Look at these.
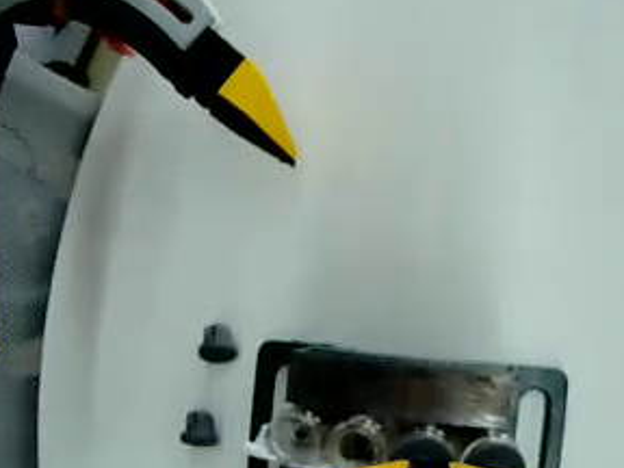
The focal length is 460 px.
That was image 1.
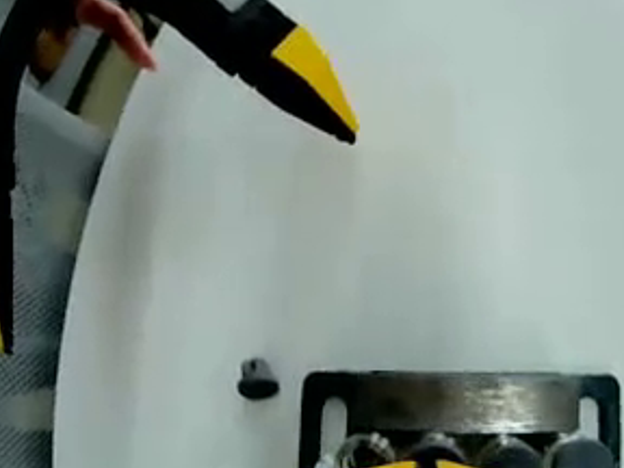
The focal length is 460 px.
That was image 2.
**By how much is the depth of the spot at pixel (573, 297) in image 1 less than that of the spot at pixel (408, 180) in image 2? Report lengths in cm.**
4.7 cm

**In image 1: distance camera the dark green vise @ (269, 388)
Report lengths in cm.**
19.7 cm

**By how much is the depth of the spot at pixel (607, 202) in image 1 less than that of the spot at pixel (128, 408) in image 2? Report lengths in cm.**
4.1 cm

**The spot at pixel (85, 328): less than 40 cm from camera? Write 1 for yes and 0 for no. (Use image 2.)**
1

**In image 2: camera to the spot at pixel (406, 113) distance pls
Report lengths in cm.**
23.1 cm

